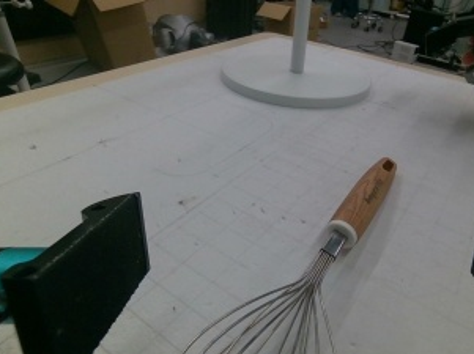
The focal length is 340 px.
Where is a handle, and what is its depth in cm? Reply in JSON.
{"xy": [358, 208], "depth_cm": 22.2}
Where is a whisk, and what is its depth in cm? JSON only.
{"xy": [262, 340], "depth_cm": 16.9}
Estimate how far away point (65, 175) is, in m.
0.264
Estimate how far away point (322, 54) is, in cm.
61.0
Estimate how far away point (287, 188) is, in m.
0.274
